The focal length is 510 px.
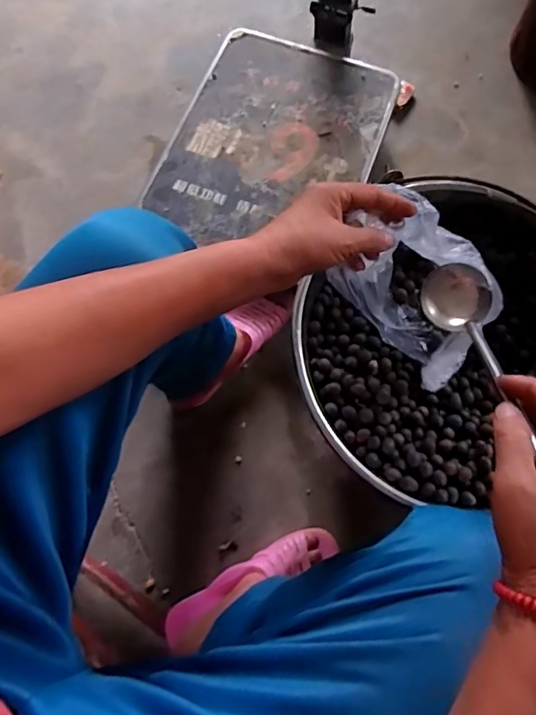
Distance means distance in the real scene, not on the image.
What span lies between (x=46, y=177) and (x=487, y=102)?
0.81 m

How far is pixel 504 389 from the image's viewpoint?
0.33m

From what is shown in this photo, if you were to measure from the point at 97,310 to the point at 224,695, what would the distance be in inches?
10.23

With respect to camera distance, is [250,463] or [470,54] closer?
[250,463]

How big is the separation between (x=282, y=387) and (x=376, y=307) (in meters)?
0.34

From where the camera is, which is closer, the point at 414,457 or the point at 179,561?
the point at 414,457

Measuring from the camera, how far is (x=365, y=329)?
0.54m

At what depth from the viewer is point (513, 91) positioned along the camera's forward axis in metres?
0.87

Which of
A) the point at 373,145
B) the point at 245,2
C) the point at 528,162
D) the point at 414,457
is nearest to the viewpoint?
the point at 414,457

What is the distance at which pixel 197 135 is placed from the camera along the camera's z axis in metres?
0.79

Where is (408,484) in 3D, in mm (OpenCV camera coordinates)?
(130, 111, 477)

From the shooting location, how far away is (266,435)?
78.6cm

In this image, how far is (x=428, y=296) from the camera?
0.40 m

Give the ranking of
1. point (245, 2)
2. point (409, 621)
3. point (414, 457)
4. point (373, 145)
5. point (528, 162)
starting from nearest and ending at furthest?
point (409, 621) < point (414, 457) < point (373, 145) < point (528, 162) < point (245, 2)

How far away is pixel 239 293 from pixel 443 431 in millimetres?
270

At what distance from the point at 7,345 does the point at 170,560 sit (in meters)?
0.53

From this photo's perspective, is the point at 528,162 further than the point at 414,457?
Yes

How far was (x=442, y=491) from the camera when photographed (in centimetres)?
47.7

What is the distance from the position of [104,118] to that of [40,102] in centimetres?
12.4

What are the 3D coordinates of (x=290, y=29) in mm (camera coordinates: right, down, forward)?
(47, -687, 983)

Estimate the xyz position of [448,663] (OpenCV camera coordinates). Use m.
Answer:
(0.115, 0.185, 0.341)

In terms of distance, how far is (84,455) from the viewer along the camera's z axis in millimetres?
408

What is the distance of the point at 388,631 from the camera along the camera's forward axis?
0.37 m
